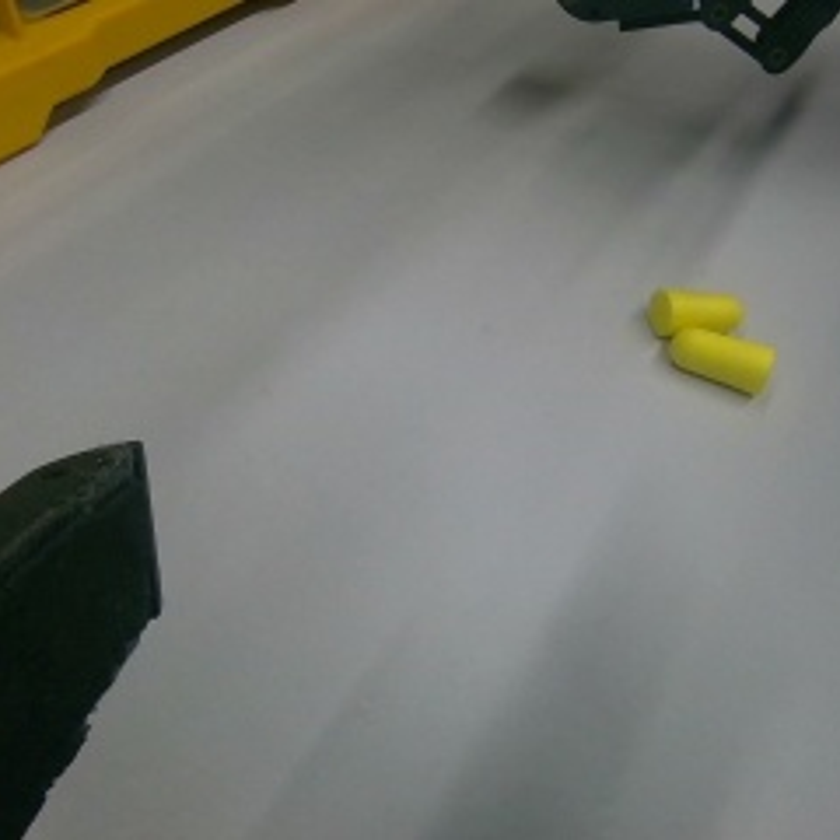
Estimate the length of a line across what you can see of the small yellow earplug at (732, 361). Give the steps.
Real span ≈ 2.4 cm
Edges: (674, 342), (767, 373)
Span in pixels = √((767 − 674)² + (373 − 342)²) = 98 px
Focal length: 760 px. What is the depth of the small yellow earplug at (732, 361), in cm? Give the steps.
Distance from the camera = focal length × real span / span in pixels = 760 × 2.4 / 98 = 18.6 cm
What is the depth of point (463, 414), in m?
0.183
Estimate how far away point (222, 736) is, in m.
0.133
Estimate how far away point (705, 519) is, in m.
0.172
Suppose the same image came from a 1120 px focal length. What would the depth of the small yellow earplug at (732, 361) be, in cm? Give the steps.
Distance from the camera = focal length × real span / span in pixels = 1120 × 2.4 / 98 = 27.4 cm
